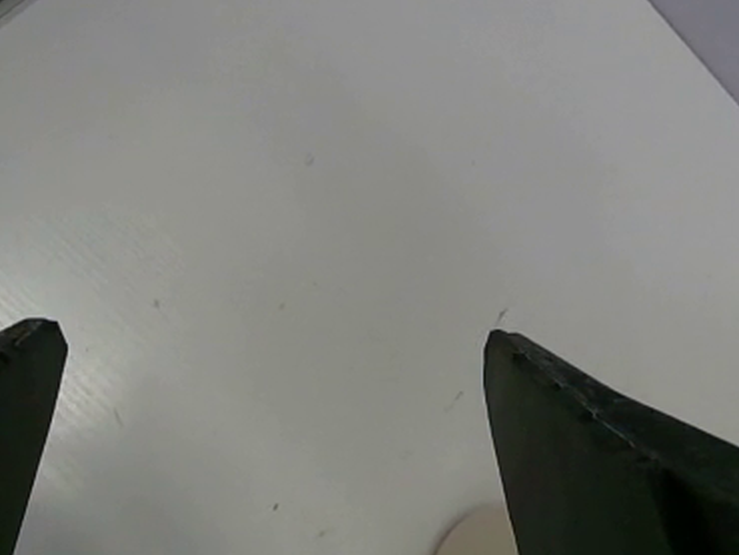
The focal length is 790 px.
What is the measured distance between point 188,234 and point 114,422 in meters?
0.098

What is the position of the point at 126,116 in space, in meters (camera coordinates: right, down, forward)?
(-0.123, -0.082, 0.387)

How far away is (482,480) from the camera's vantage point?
1.433 ft

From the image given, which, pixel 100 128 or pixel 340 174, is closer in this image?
pixel 100 128

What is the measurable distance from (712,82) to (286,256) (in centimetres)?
35.3

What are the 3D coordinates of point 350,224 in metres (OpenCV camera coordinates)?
(-0.011, -0.029, 0.430)

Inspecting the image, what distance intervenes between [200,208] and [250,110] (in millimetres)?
63

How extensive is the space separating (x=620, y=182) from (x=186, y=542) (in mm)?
345

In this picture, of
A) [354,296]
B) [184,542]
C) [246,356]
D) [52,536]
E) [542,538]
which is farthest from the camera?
[354,296]

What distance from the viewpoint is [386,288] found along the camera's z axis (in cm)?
43.3

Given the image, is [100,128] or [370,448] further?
[370,448]

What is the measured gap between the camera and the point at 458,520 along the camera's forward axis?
426 mm

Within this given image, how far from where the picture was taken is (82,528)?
0.344 m

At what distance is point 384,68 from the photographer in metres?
0.458

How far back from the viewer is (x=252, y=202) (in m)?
0.408

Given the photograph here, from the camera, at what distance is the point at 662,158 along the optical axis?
53.8cm

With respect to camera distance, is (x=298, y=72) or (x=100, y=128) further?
(x=298, y=72)

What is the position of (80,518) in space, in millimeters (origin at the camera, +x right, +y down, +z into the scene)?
(-129, 108, 344)

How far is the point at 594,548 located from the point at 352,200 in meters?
0.347

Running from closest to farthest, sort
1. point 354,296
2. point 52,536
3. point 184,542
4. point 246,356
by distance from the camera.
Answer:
point 52,536
point 184,542
point 246,356
point 354,296

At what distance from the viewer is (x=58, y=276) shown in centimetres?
35.8

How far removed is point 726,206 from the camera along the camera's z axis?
0.557 metres

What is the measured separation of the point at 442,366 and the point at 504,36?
8.46 inches
